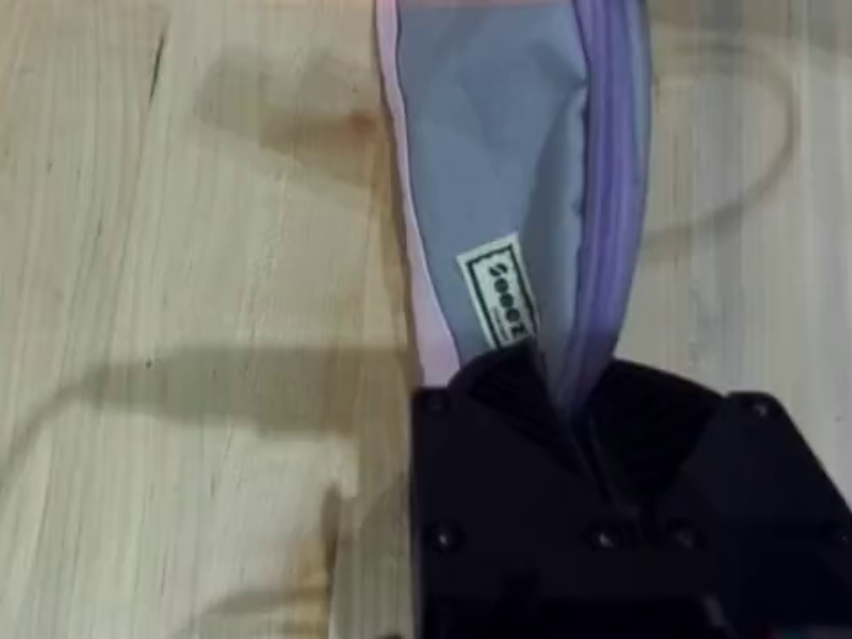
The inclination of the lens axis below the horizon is 77 degrees.
